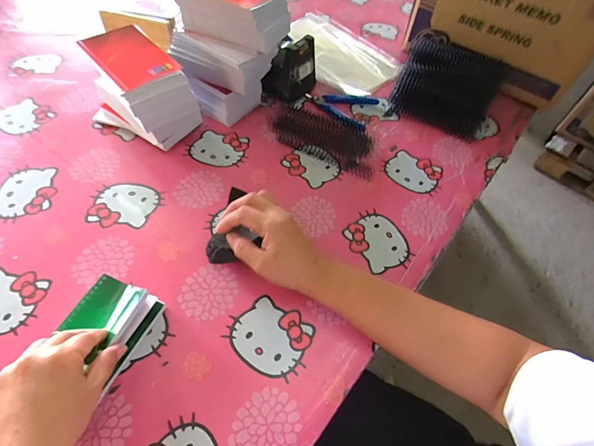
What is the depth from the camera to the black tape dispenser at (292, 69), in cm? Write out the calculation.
Edge pixels: (289, 40), (288, 103)
Physical span across the view ≈ 10.7 cm
Span in pixels = √((289 − 288)² + (103 − 40)²) = 63 px
Focal length ≈ 350 px
Depth = focal length × physical span ÷ span in pixels = 350 × 10.7 ÷ 63 = 59.4 cm
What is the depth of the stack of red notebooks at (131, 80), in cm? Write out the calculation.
Edge pixels: (95, 35), (189, 133)
Physical span across the view ≈ 19.3 cm
Span in pixels = √((189 − 95)² + (133 − 35)²) = 136 px
Depth = focal length × physical span ÷ span in pixels = 350 × 19.3 ÷ 136 = 49.7 cm
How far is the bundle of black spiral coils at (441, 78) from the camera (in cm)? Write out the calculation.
Edge pixels: (402, 66), (490, 103)
Physical span across the view ≈ 17.0 cm
Span in pixels = √((490 − 402)² + (103 − 66)²) = 95 px
Depth = focal length × physical span ÷ span in pixels = 350 × 17.0 ÷ 95 = 62.6 cm
